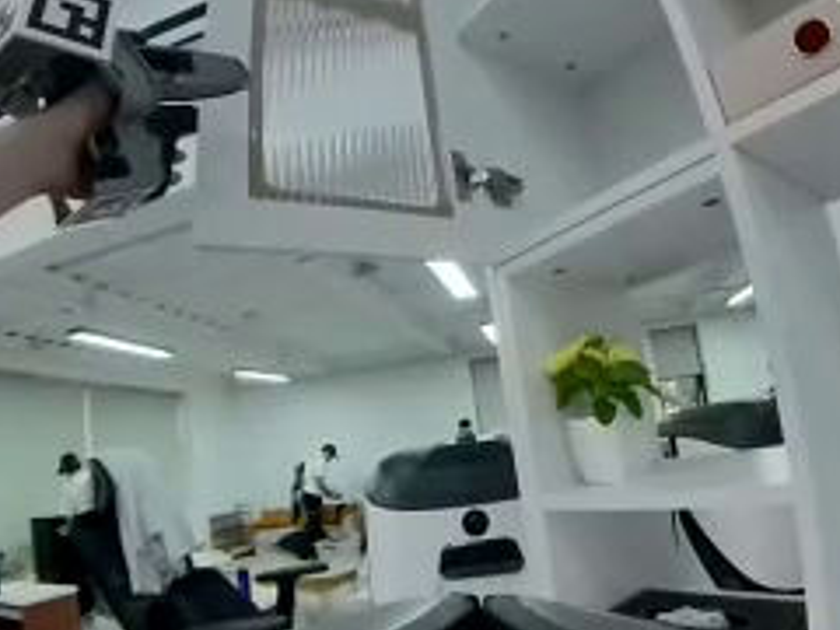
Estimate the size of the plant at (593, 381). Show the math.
Physical size ≈ 9.7 cm
Edge pixels: (555, 390), (647, 369)
Apparent size = √((647 − 555)² + (390 − 369)²) = 94 px
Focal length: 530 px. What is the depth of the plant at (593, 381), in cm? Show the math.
Distance from the camera = focal length × physical size / apparent size = 530 × 9.7 / 94 = 54.7 cm
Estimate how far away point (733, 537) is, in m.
1.028
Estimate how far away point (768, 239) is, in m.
0.351
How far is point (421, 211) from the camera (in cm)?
52.6
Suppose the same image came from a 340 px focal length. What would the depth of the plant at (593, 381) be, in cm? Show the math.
Distance from the camera = focal length × physical size / apparent size = 340 × 9.7 / 94 = 35.1 cm
